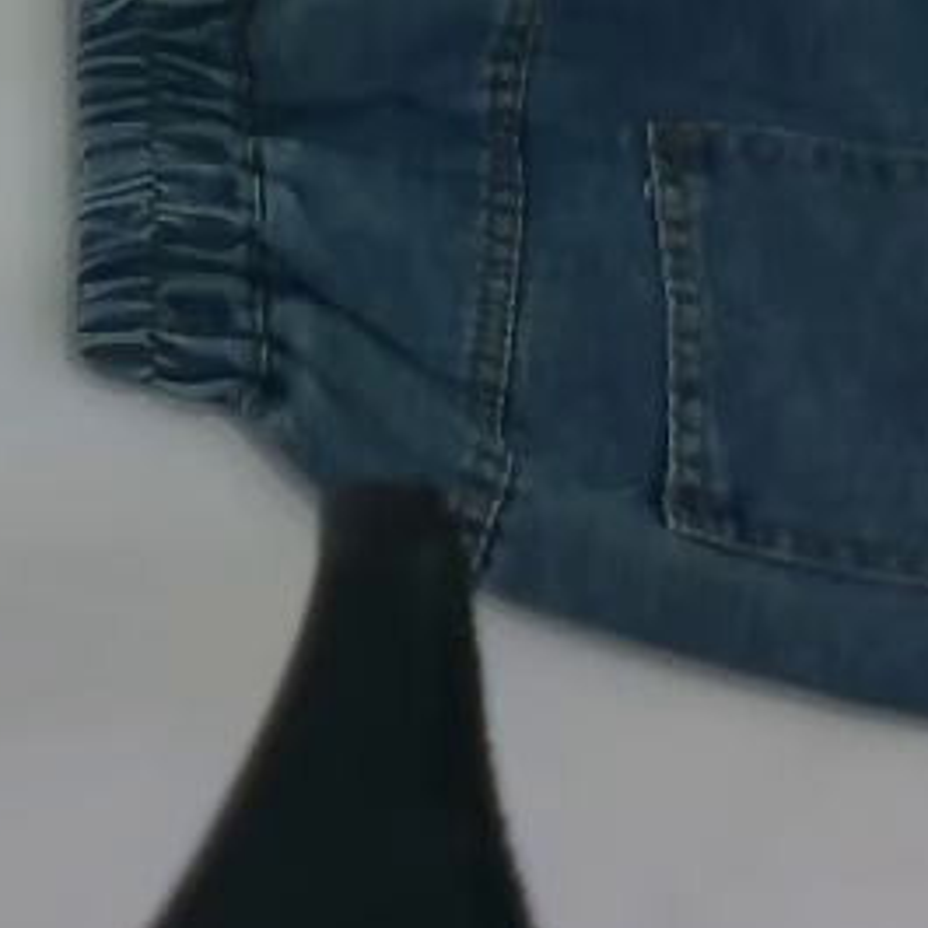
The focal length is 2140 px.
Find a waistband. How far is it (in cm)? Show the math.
Location: (169, 106)
Edge pixels: (81, 8), (242, 6)
Apparent size = √((242 - 81)² + (8 - 6)²) = 161 px
True size ≈ 4.0 cm
Distance = focal length · true size / apparent size = 2140 · 4.0 / 161 = 53.2 cm
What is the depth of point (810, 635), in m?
0.46
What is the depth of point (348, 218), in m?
0.51
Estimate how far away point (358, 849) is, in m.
0.09
